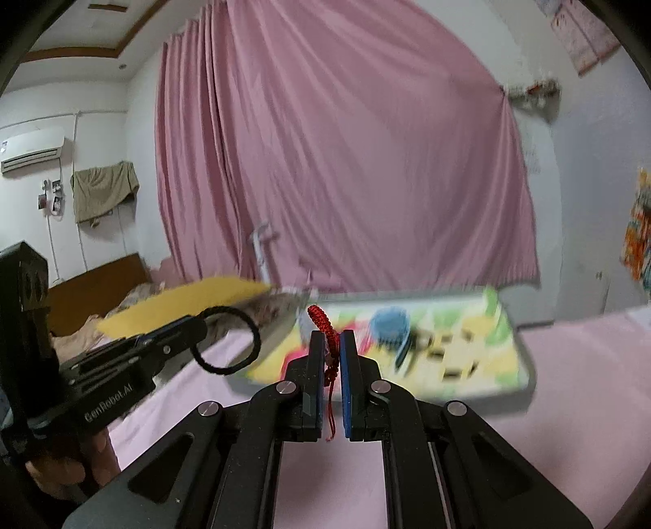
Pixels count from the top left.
distance pixel [401, 143] and pixel [232, 118]
A) 103.6 cm
B) 332.5 cm
C) 185.6 cm
D) 57.8 cm
Answer:
A
I want to know how far pixel [475, 333] is from pixel [310, 372].
A) 30.4 cm
B) 16.8 cm
Answer:
A
I'd like the distance from the camera to pixel [310, 372].
A) 32.1 cm
B) 63.2 cm
C) 16.3 cm
D) 8.3 cm
Answer:
D
